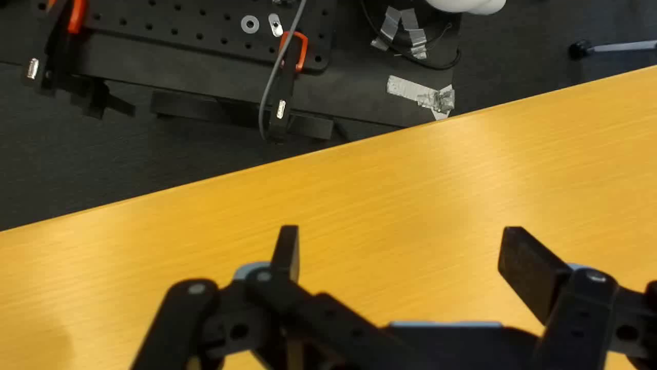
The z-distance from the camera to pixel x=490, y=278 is 42 centimetres.
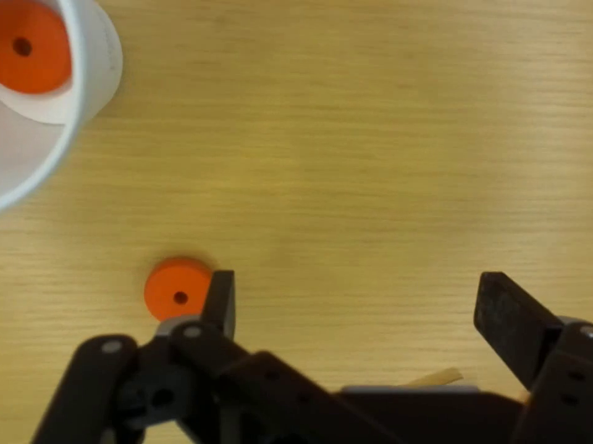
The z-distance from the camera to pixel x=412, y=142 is 23 centimetres.
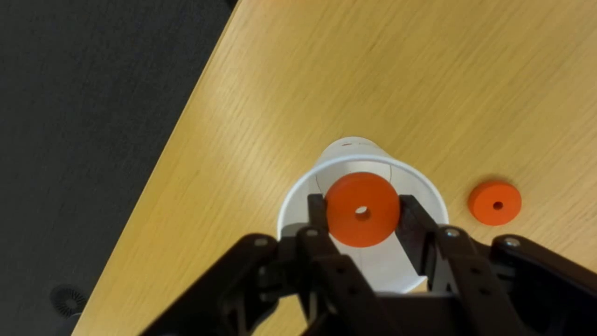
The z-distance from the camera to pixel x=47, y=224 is 131 centimetres.
